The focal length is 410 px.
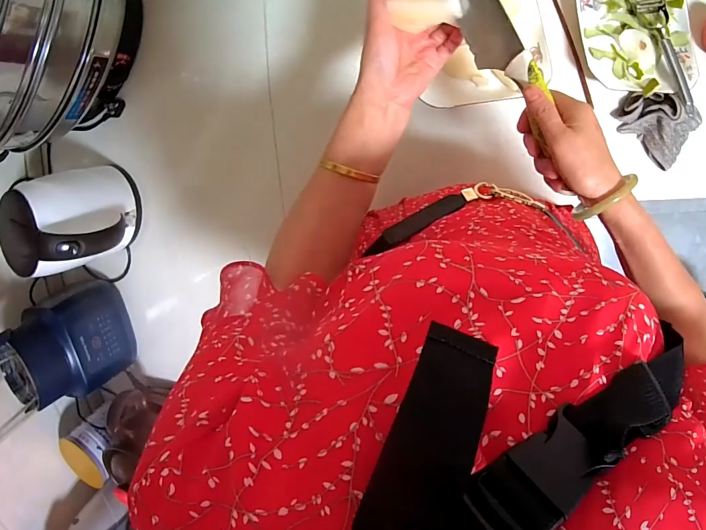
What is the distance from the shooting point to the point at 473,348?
0.166 meters

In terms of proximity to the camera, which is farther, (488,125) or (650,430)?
(488,125)

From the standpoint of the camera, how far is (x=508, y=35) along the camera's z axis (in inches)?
11.10

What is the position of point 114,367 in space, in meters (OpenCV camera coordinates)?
(-0.451, 0.194, 0.665)

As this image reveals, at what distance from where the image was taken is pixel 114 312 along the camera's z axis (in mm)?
693

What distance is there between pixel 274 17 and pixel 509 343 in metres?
0.563

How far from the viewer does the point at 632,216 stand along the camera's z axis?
0.264 meters

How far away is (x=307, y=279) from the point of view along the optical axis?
0.321 metres

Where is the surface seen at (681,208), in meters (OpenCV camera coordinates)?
(1.178, -0.190, 1.136)

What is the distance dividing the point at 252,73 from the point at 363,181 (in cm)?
33.6

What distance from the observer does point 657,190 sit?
117.1 centimetres

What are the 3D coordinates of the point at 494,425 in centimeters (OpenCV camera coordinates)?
(5.7, 6.7, 15.5)

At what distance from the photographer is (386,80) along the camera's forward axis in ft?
1.060

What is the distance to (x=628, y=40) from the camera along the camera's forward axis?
0.408 m

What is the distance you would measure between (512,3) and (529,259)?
1.345 feet

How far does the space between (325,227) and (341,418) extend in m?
0.206

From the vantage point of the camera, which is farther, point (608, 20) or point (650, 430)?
point (608, 20)

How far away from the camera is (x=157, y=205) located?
2.157ft

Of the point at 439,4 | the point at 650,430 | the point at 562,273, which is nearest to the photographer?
the point at 650,430

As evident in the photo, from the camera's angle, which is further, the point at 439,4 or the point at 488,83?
the point at 488,83

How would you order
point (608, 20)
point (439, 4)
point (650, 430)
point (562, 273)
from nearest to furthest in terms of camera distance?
point (650, 430), point (562, 273), point (439, 4), point (608, 20)

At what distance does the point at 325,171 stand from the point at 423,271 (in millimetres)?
170

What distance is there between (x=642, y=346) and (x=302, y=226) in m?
0.271
